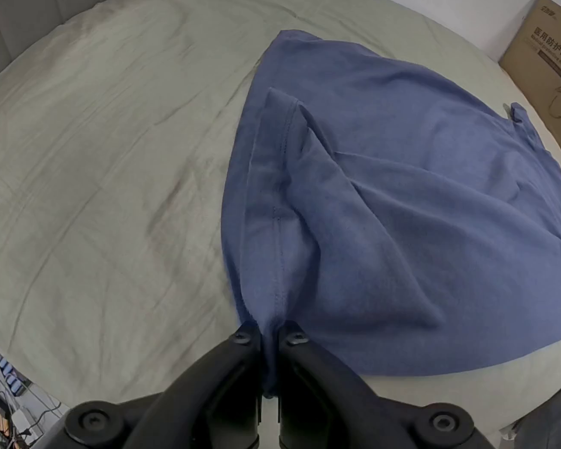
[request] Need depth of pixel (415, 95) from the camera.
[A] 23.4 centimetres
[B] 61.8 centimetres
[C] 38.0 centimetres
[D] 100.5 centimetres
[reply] [A]
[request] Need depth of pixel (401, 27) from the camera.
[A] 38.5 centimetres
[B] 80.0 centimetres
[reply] [A]
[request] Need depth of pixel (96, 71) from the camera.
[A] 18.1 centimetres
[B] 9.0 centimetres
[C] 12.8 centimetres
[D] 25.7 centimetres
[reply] [A]
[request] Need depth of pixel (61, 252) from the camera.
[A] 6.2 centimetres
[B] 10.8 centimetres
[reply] [B]
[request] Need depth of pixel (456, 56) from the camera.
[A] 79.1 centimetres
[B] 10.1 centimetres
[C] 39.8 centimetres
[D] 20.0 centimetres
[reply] [C]
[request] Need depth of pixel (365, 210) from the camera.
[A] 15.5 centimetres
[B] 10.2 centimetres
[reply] [A]
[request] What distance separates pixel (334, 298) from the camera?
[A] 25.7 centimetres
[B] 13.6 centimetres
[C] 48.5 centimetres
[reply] [B]
